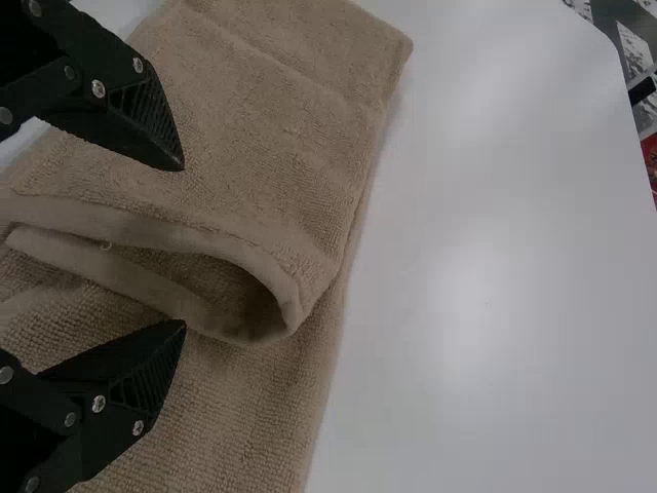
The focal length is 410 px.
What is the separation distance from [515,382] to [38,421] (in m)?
0.278

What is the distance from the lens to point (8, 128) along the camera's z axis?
92 millimetres

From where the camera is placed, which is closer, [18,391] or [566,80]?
[18,391]

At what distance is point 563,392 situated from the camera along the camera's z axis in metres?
0.294

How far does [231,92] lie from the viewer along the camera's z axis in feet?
0.904

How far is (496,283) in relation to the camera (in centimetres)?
31.7

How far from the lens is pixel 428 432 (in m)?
0.239

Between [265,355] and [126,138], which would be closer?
[126,138]

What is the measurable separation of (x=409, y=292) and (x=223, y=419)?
145 millimetres

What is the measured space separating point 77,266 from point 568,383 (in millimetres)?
331

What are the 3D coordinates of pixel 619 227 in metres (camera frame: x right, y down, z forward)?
(0.308, -0.018, 0.430)

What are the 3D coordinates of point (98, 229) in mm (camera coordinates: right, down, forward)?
(-115, -7, 197)

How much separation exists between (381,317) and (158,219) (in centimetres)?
14.5

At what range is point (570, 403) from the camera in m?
0.292

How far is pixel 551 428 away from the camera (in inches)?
10.84

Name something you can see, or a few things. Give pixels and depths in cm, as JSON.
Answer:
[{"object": "towel", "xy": [276, 134], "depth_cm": 27.3}]

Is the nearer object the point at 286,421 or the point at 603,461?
the point at 286,421

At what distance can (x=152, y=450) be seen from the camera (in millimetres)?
177
